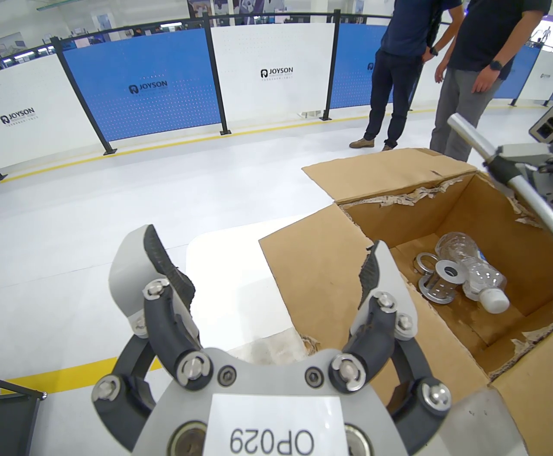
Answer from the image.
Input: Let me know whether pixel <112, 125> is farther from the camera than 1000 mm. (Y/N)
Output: Y
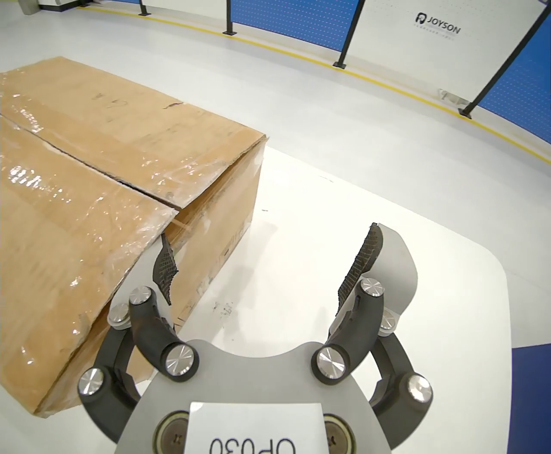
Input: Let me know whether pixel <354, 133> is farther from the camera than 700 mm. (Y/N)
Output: Y
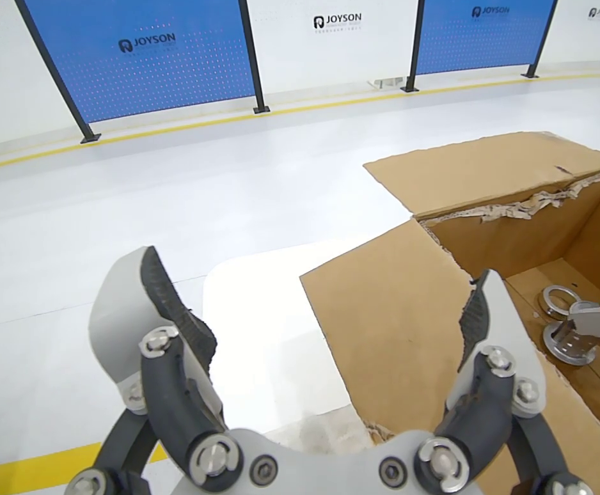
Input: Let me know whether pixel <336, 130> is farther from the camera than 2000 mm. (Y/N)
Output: Y
